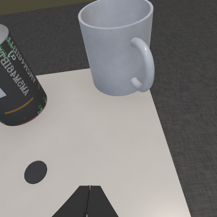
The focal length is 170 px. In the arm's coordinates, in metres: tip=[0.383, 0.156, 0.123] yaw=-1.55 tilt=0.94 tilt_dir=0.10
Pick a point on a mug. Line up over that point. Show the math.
Mug: pixel (118, 45)
Spot straight below the gripper: (100, 201)
Offset right in the image ≈ 0.028 m
Offset up in the image ≈ 0.135 m
Image right, in the arm's axes = (cos(yaw), sin(yaw)) = (cos(-1.55), sin(-1.55)) = (0.021, -1.000)
Image up, in the arm's axes = (-sin(yaw), cos(yaw)) = (1.000, 0.021)
Move = offset right × image right + offset up × image up = 0.028 × (0.021, -1.000) + 0.135 × (1.000, 0.021) = (0.136, -0.025) m
Goal = tip + move = (0.383, 0.156) + (0.136, -0.025) = (0.519, 0.131) m
Distance to move = √(0.136² + (-0.025)²) = 0.138 m
Already lined up (within 0.02 m)? 0.138 ≥ 0.02, so no
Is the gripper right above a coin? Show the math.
Coin: pixel (35, 172)
Spot straight below the gripper: (100, 201)
Offset right in the image ≈ -0.073 m
Offset up in the image ≈ 0.030 m
Image right, in the arm's axes = (cos(yaw), sin(yaw)) = (cos(-1.55), sin(-1.55)) = (0.021, -1.000)
Image up, in the arm's axes = (-sin(yaw), cos(yaw)) = (1.000, 0.021)
Move = offset right × image right + offset up × image up = -0.073 × (0.021, -1.000) + 0.030 × (1.000, 0.021) = (0.028, 0.074) m
Goal = tip + move = (0.383, 0.156) + (0.028, 0.074) = (0.411, 0.230) m
Distance to move = √(0.028² + 0.074²) = 0.079 m
Lined up (within 0.02 m)? 0.079 ≥ 0.02, so no
